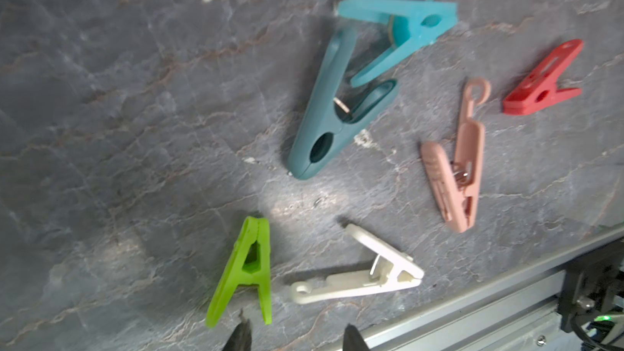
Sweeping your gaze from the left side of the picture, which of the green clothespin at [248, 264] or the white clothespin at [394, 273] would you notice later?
the white clothespin
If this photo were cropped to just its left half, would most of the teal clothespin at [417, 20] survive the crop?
no
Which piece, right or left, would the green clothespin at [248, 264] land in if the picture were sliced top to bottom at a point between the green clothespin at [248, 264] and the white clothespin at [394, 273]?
left
